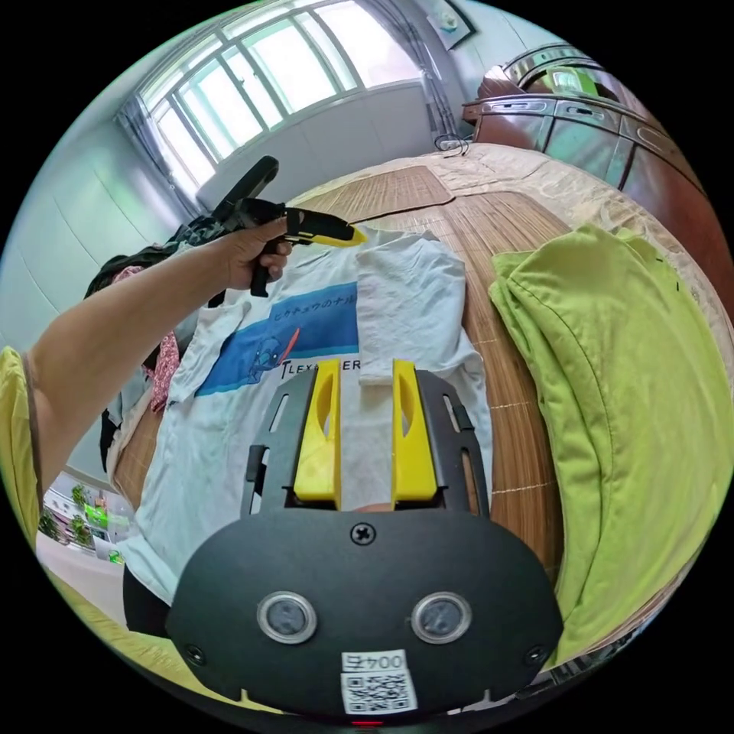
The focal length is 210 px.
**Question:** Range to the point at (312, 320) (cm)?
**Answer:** 30.6 centimetres

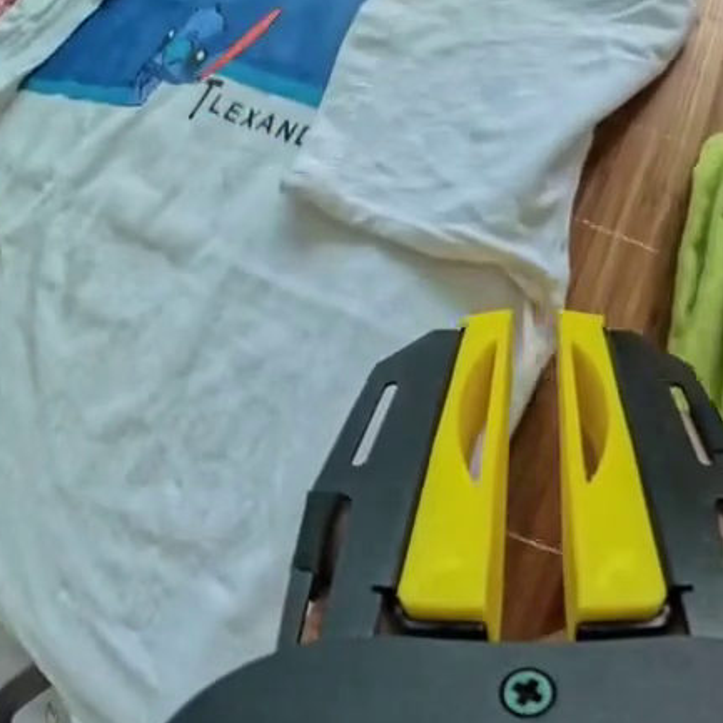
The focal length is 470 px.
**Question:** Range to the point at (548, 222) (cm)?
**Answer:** 18.6 centimetres

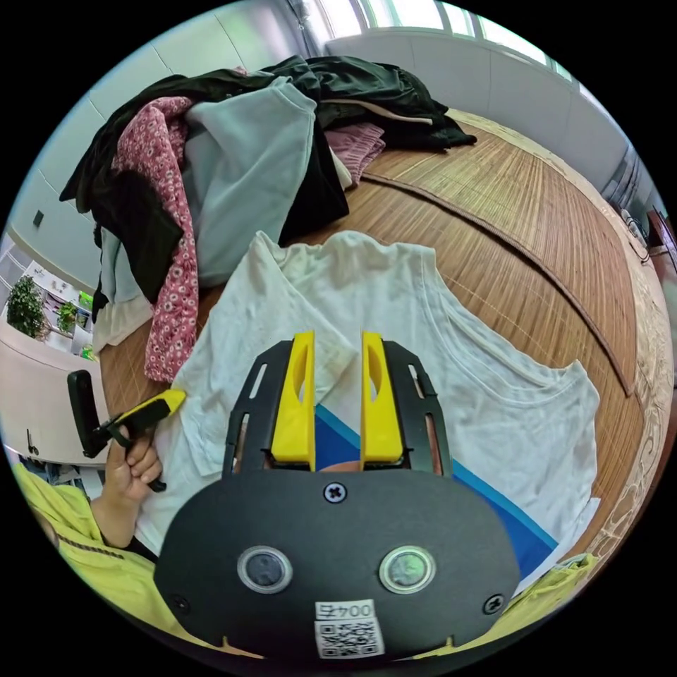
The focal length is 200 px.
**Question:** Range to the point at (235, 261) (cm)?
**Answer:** 23.5 centimetres

